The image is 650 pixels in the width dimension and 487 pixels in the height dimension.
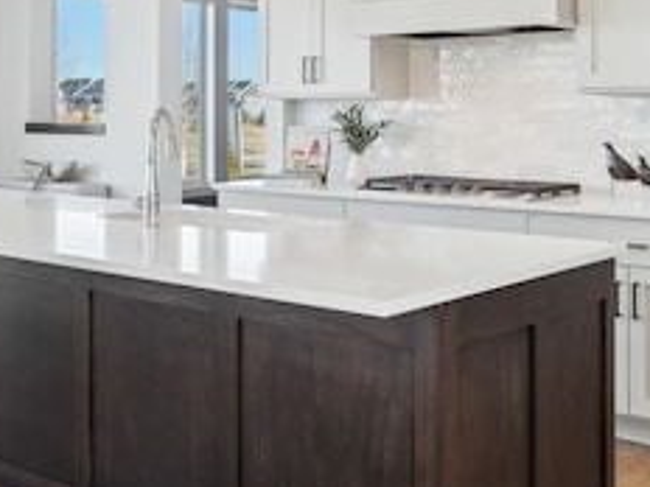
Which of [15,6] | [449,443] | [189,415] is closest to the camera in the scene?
[449,443]

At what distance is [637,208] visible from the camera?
3.88 meters

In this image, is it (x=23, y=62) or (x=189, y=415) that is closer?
(x=189, y=415)

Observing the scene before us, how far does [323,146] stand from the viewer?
5490mm

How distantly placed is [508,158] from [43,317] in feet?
8.69

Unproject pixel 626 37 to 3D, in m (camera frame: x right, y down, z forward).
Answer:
(1.21, -0.84, 4.12)

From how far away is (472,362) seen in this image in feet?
7.43

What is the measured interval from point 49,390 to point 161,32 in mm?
3663

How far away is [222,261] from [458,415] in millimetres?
638

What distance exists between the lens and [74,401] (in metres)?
2.85

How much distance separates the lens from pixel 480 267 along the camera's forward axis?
2.32 meters

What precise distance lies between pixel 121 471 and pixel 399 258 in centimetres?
97

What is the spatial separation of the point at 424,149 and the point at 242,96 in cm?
341

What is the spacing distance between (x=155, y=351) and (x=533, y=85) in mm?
2732

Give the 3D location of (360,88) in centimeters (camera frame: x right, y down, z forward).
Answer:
(17, -77, 499)

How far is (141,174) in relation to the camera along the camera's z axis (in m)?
6.37

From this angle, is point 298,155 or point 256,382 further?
point 298,155

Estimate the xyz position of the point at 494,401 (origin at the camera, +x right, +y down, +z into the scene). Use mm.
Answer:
(377, 348, 2358)

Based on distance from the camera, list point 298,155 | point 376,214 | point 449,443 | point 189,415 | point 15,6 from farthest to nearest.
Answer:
1. point 15,6
2. point 298,155
3. point 376,214
4. point 189,415
5. point 449,443

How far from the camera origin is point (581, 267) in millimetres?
2634

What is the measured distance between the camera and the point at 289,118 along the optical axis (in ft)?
18.4

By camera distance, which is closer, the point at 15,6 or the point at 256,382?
the point at 256,382

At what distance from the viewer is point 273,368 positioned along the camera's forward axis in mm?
2398
